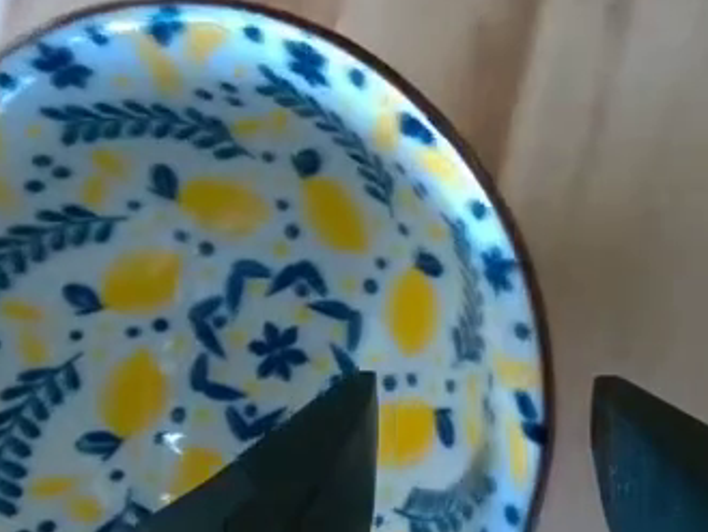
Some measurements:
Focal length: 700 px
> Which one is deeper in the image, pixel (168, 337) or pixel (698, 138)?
Pixel (168, 337).
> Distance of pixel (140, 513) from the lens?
151 mm.
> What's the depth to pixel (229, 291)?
157 mm.
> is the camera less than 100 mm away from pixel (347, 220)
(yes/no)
No.
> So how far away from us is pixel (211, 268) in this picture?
157 mm.
